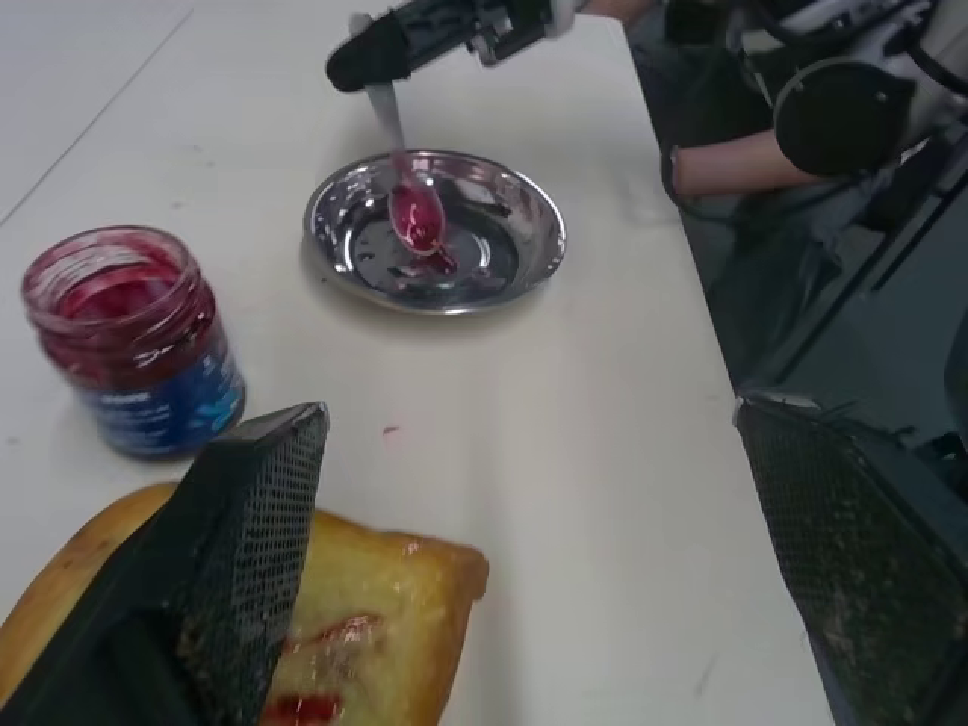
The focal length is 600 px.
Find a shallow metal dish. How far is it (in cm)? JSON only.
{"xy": [505, 227], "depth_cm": 35.4}
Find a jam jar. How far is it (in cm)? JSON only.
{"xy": [118, 301], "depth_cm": 21.6}
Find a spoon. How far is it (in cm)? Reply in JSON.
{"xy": [415, 204], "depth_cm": 32.3}
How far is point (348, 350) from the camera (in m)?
0.29
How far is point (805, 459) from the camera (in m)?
0.08
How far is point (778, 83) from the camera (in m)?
0.31
